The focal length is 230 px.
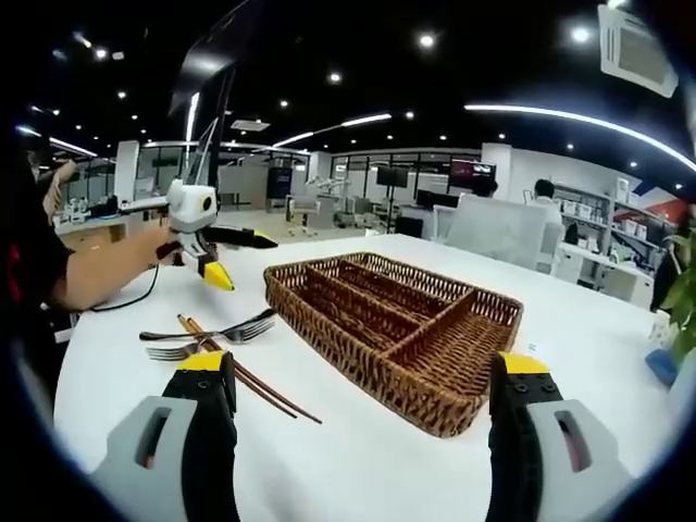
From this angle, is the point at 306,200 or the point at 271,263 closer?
the point at 271,263

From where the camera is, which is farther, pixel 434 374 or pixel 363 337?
pixel 363 337

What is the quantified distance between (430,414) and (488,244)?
0.91 m

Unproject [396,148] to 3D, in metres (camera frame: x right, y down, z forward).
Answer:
(0.929, -2.697, 5.410)

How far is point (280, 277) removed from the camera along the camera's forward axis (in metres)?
0.37

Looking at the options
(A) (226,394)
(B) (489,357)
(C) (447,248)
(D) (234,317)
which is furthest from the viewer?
(C) (447,248)

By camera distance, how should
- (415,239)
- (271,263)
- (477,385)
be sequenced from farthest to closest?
(415,239), (271,263), (477,385)

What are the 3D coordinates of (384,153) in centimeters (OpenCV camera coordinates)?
(62.1, -254.6, 545.8)

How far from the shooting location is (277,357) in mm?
229

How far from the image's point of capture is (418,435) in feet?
0.47

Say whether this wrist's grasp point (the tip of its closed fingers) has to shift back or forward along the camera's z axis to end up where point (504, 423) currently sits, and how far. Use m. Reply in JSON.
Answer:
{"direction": "back", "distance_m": 0.074}

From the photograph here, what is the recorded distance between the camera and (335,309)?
1.116 feet

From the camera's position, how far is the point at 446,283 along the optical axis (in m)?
0.39

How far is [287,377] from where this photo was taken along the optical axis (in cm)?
20.0

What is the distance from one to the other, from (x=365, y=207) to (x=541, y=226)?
4923 millimetres

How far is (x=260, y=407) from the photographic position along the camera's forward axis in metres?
0.16

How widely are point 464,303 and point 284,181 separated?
5.65m

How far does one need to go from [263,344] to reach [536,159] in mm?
5555

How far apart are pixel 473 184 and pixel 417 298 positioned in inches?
110.85

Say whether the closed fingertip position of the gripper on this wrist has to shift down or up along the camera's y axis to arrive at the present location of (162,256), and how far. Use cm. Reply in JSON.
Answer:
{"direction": "up", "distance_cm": 5.2}

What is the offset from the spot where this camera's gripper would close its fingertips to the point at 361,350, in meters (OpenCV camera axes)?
(-0.010, 0.031, 0.066)

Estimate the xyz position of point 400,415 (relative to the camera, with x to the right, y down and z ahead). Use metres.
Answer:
(0.036, 0.144, 0.165)

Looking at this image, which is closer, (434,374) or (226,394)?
(226,394)

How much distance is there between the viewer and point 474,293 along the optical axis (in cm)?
34.5

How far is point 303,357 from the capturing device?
0.24 metres

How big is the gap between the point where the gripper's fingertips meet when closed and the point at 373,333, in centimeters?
16.6

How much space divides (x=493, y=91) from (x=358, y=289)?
12.723 ft
